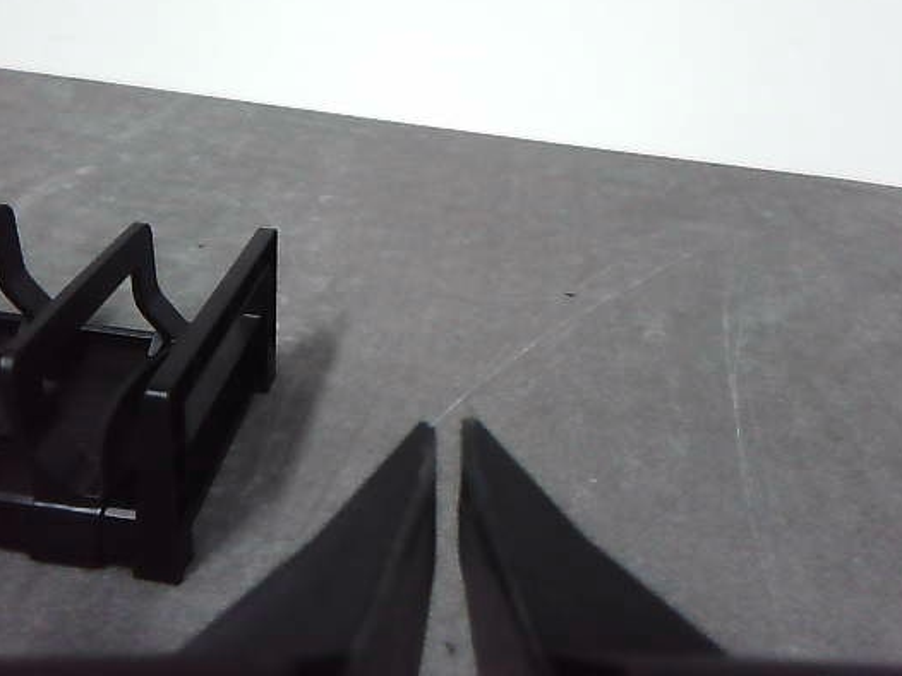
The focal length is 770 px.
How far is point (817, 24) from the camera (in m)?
0.674
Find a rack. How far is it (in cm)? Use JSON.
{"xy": [143, 421], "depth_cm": 22.8}
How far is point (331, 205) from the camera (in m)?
0.544
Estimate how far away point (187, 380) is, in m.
0.240
